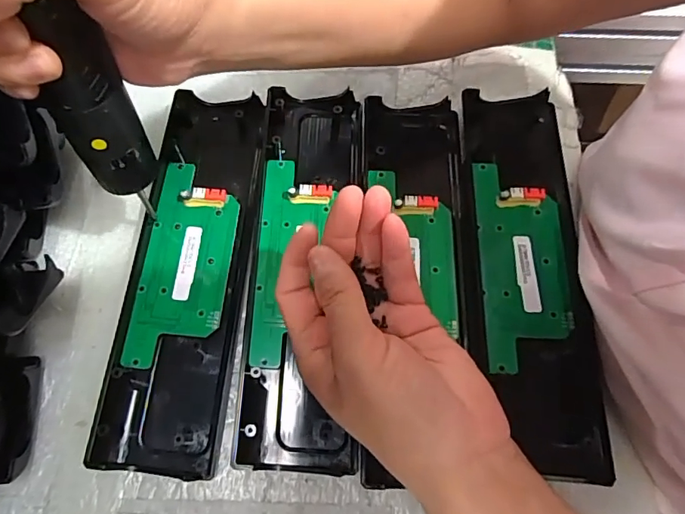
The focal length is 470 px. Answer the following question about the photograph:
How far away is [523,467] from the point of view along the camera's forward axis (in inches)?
7.90

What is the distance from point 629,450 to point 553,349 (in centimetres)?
6.5

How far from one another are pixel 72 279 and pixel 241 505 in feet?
0.58

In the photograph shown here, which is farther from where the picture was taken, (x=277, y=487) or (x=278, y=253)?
(x=278, y=253)

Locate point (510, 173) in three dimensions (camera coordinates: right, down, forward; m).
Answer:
(0.112, -0.057, 0.333)

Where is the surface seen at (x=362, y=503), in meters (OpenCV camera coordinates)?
(0.010, 0.135, 0.263)

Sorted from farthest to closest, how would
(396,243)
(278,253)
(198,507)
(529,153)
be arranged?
(529,153)
(278,253)
(198,507)
(396,243)

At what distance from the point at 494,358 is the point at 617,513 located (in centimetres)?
9.9

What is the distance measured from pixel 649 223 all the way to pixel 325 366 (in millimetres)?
142

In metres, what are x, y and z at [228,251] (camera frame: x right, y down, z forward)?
(-0.075, -0.004, 0.300)

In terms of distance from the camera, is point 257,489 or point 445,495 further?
point 257,489

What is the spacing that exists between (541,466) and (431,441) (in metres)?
0.12

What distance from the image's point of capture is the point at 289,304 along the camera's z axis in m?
0.23

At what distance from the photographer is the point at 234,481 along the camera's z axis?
0.848 ft

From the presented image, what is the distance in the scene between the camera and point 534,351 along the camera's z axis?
30.3 centimetres

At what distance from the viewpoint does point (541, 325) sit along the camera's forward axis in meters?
0.29

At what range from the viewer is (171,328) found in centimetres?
27.7

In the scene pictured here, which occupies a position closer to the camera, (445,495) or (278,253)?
(445,495)

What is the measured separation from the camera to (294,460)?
0.26 metres

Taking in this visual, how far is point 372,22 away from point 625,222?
0.15m

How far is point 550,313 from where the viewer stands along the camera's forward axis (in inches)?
11.69

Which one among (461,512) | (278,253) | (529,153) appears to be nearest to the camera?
(461,512)

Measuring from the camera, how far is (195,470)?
0.835ft
